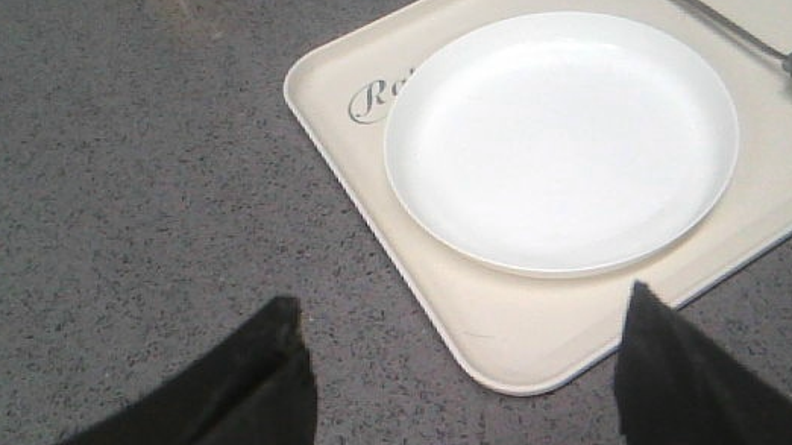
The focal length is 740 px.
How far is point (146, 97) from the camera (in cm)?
47.8
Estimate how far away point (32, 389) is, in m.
0.352
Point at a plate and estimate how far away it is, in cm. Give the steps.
Location: (559, 145)
Edge pixels: (384, 144), (738, 144)
Size in the image = 738 - 384 = 354 px
True size: about 18.2 cm
Depth = focal length * true size / size in the image = 740 * 18.2 / 354 = 38.0 cm
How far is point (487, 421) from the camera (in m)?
0.315
